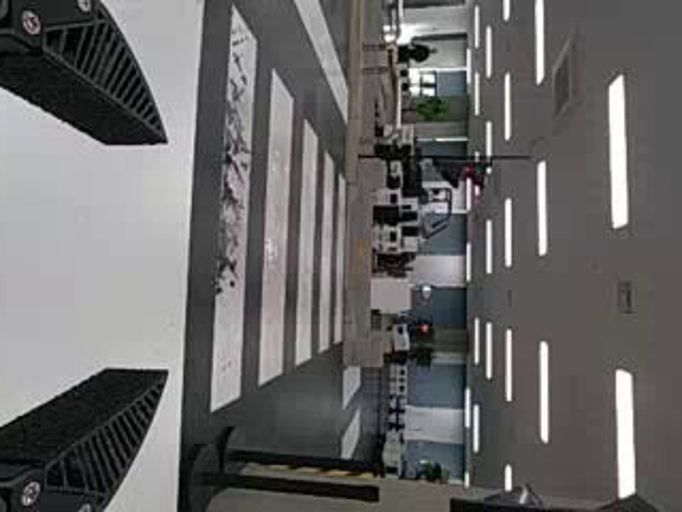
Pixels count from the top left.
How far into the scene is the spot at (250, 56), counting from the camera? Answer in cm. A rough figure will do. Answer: 288 cm
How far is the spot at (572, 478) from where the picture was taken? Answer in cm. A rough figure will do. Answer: 494 cm
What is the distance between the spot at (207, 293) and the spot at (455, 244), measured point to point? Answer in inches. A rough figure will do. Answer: 520 in
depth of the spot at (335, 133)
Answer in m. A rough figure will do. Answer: 5.68 m
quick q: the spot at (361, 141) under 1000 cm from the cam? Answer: Yes
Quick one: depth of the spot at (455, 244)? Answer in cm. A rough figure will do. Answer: 1484 cm
